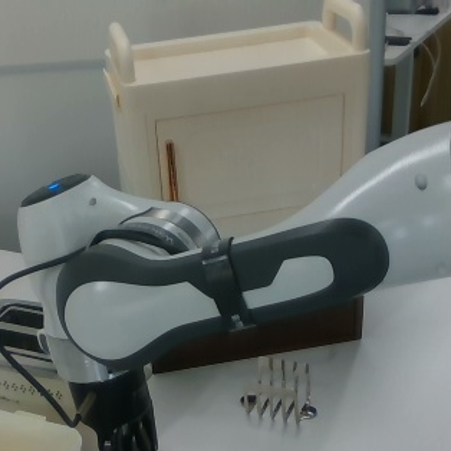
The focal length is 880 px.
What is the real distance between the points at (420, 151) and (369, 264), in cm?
8.7
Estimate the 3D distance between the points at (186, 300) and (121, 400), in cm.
21.1
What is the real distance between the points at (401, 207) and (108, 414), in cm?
35.2
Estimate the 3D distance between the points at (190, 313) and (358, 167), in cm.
16.1
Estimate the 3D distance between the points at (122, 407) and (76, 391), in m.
0.05
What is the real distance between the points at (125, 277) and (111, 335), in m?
0.04
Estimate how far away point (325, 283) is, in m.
0.61
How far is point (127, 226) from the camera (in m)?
0.71
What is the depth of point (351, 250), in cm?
59.6
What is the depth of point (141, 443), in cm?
89.4
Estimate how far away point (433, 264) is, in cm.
61.4
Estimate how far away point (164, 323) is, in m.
0.65
